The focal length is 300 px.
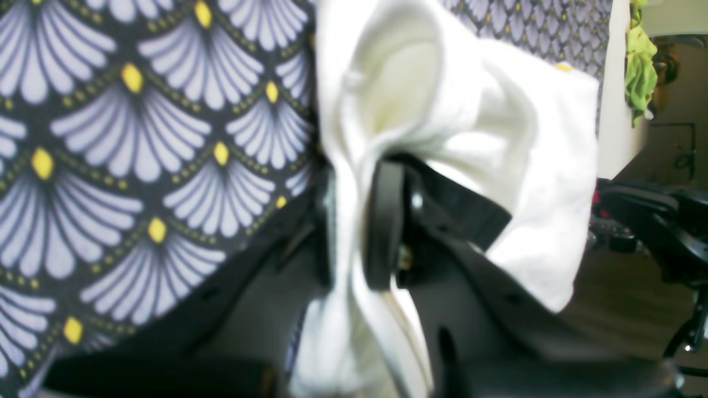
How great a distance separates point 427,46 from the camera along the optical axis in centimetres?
10.6

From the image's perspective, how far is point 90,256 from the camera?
0.072 m

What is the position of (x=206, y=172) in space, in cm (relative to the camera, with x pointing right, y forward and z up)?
(-4.6, 8.9, 0.9)

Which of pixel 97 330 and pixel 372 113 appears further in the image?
pixel 372 113

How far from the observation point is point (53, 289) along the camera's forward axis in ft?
0.224

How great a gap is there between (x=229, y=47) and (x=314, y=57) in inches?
1.10

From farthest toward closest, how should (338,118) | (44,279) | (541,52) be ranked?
(541,52)
(338,118)
(44,279)

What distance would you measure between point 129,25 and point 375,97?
0.239ft

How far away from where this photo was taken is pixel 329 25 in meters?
0.105

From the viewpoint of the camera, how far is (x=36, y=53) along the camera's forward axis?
0.207 feet

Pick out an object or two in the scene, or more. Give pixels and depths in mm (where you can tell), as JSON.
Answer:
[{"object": "green rag", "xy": [638, 71], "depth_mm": 801}, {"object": "white T-shirt", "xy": [443, 111]}]

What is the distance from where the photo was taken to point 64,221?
6.9 cm

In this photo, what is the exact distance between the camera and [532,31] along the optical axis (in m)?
0.261

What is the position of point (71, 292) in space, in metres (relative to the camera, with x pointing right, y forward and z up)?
(-0.069, 0.070, -0.022)

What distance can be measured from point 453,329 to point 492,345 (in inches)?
0.54

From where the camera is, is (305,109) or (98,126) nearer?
(98,126)

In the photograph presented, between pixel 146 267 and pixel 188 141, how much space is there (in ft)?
0.120

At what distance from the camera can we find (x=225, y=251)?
0.313ft
